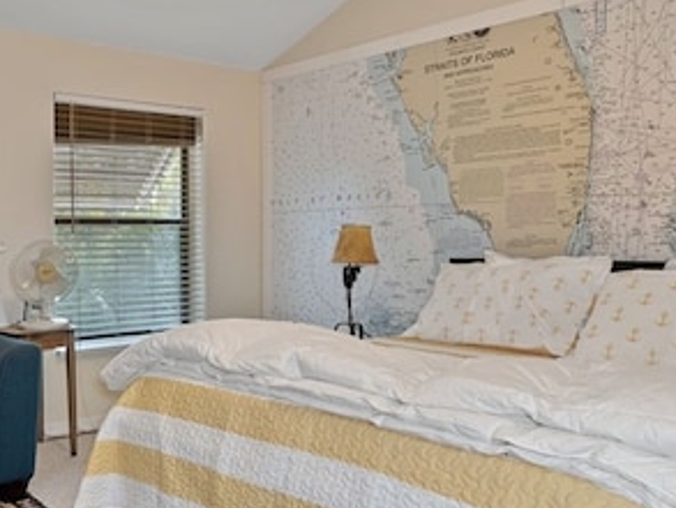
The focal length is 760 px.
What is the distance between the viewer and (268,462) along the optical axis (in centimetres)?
205

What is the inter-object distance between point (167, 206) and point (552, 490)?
3663mm

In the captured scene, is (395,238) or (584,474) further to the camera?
(395,238)

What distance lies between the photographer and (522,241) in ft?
12.8

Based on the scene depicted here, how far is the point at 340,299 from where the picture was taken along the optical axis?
473 centimetres

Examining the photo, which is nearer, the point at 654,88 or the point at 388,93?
the point at 654,88

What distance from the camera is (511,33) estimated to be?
393cm

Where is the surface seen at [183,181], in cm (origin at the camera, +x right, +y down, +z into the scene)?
(-102, -48, 488)

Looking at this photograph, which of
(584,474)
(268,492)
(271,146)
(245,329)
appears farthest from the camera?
(271,146)

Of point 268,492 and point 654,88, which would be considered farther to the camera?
point 654,88

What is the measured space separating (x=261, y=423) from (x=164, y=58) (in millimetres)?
3220

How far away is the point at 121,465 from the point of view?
8.38 ft

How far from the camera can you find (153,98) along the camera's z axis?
4.65m

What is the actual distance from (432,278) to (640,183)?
116cm

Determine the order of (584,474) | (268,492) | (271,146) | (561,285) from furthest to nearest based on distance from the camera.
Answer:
1. (271,146)
2. (561,285)
3. (268,492)
4. (584,474)

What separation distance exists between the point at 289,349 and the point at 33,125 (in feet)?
8.76

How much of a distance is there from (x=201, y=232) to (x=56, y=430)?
5.03 ft

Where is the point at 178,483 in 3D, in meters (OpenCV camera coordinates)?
(-0.50, 0.71, 2.33)

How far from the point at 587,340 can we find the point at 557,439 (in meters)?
1.52

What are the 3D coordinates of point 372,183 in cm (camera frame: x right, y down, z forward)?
(19, -42, 453)

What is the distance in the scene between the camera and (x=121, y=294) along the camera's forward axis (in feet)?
15.0

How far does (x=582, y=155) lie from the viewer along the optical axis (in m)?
3.71

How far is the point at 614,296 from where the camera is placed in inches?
123
